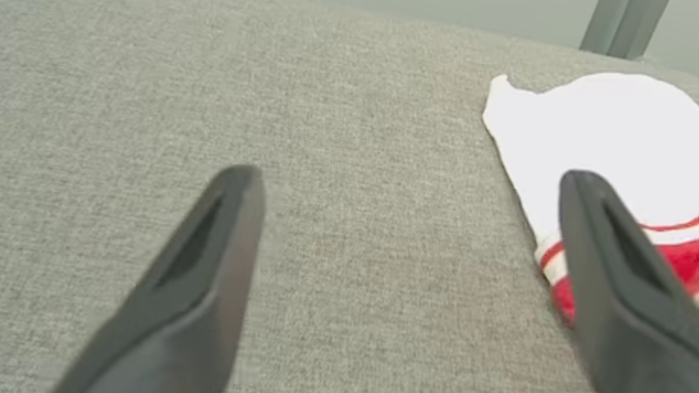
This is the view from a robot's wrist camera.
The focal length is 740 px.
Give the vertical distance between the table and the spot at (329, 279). 0.0cm
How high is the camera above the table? 18.4cm
